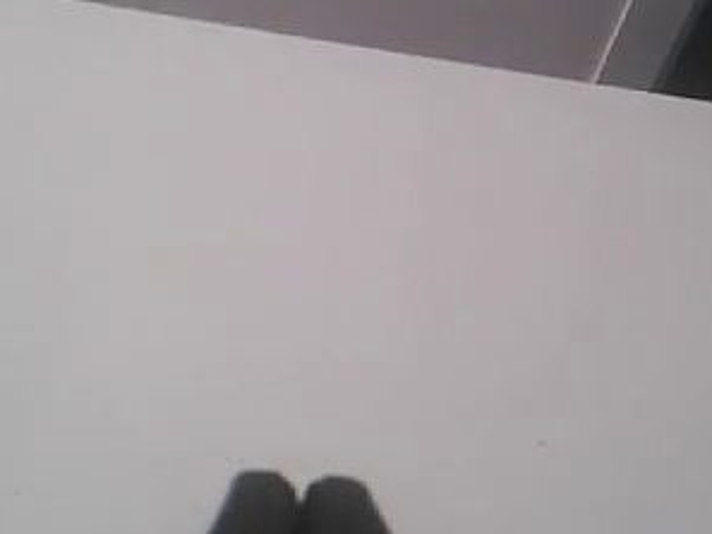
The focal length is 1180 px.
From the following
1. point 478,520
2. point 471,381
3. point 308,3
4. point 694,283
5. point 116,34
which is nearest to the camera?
point 478,520

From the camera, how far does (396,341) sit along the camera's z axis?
45.4 centimetres

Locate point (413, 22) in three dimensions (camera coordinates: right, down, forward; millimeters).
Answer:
(49, -208, 1005)

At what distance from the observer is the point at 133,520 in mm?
390

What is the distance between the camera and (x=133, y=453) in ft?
1.328

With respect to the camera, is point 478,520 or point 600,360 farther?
point 600,360

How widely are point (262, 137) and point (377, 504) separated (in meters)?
0.179

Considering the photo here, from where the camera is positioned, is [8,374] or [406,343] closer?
[8,374]

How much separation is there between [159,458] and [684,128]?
29.9cm

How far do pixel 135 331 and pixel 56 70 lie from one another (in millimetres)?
147

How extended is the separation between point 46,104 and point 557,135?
0.750 feet

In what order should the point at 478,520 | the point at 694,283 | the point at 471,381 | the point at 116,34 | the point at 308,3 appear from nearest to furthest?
the point at 478,520, the point at 471,381, the point at 694,283, the point at 116,34, the point at 308,3

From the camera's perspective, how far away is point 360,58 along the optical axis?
0.554 metres

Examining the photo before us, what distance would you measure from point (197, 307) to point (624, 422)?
0.166m

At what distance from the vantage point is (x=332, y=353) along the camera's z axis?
44.5cm

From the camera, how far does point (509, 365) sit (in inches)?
17.92

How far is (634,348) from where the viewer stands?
47.0 centimetres

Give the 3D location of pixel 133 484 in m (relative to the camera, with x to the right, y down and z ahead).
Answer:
(-0.076, 0.074, 0.398)

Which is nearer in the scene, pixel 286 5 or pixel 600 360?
pixel 600 360

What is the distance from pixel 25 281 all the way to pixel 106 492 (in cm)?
9.6

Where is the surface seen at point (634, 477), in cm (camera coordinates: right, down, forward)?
(10.0, 7.6, 43.2)

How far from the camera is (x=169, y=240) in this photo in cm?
46.7

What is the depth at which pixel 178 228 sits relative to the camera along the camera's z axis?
0.472 m
